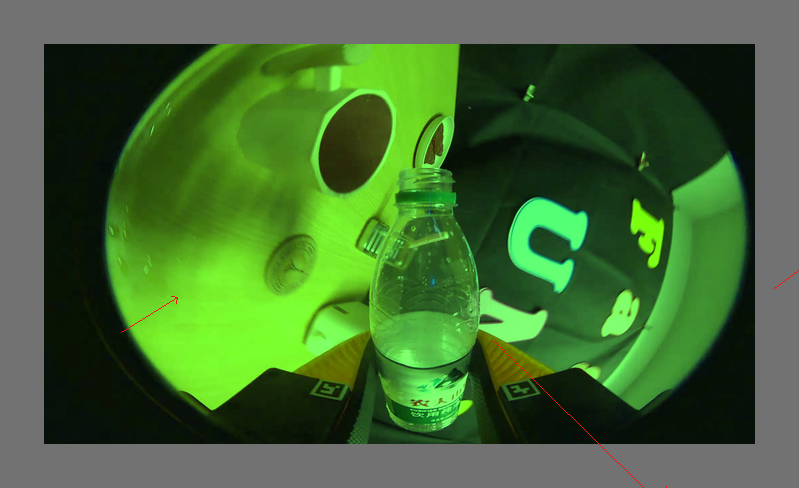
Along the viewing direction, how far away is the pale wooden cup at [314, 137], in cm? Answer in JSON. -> {"estimate_cm": 9.2}
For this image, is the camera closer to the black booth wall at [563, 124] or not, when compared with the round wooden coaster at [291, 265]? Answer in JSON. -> {"estimate": false}
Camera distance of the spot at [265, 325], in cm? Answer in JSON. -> {"estimate_cm": 24.1}
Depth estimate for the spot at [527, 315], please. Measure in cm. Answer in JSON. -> {"estimate_cm": 61.5}
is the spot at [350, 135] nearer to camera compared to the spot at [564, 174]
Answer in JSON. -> {"estimate": true}
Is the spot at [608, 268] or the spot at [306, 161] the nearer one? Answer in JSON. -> {"estimate": "spot at [306, 161]"}
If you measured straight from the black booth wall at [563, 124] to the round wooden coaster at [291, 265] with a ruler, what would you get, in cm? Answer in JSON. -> {"estimate_cm": 116.6}
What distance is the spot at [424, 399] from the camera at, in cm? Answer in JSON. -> {"estimate_cm": 9.4}
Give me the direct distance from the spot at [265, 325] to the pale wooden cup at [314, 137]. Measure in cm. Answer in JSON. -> {"estimate_cm": 27.7}
